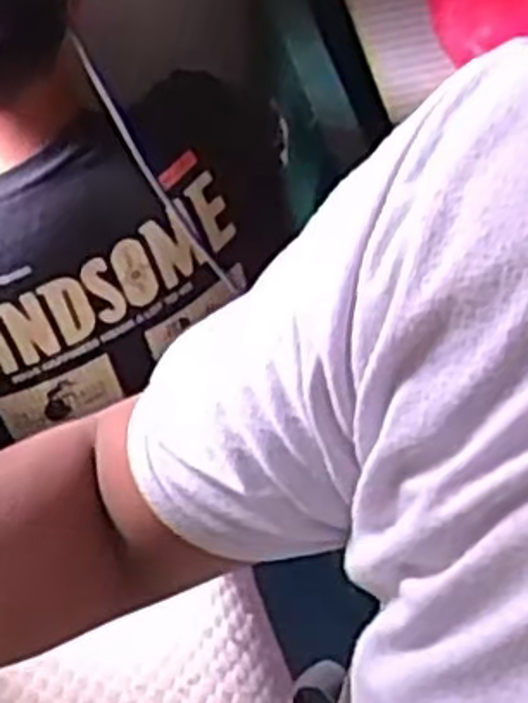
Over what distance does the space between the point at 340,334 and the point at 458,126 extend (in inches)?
2.52

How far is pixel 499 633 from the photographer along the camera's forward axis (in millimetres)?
280

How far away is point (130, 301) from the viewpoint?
3.237 ft

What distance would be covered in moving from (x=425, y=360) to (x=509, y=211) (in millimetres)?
44

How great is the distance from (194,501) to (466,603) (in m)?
0.138

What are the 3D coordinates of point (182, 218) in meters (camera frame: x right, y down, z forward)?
(-0.075, -0.118, 0.966)

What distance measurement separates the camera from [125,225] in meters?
0.958

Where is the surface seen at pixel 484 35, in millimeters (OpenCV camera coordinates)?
(230, -332, 1179)

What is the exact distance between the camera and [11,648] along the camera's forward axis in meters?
0.434

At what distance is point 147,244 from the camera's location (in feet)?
3.193

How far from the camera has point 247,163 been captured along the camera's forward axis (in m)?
1.224

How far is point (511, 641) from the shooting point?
278mm

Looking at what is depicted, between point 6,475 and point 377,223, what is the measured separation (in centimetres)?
21.3

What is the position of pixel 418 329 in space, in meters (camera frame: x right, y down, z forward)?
(0.040, -0.005, 0.285)

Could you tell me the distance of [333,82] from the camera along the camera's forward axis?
4.176ft

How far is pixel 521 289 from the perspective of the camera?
268 mm

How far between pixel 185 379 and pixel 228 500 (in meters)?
0.053
